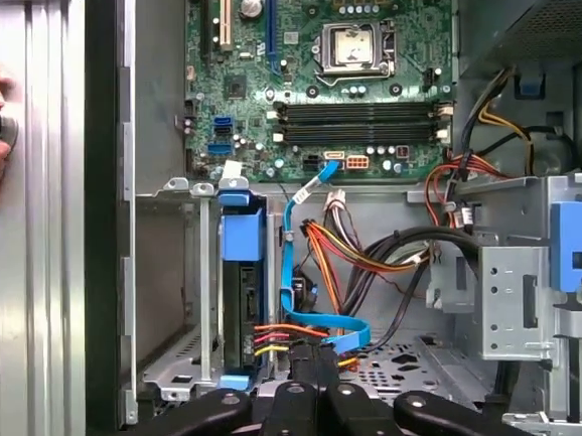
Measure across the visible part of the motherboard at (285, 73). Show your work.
True span ≈ 24.6 cm
Opposite edges: (186, 73), (452, 73)
Apparent span = 452 - 186 = 266 px
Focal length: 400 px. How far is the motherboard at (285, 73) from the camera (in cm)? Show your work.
Distance = focal length × true span / apparent span = 400 × 24.6 / 266 = 37.0 cm
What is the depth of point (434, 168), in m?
0.339
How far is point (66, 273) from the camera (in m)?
0.411
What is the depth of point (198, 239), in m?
0.396
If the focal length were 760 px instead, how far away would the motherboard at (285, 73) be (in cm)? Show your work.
Distance = focal length × true span / apparent span = 760 × 24.6 / 266 = 70.3 cm
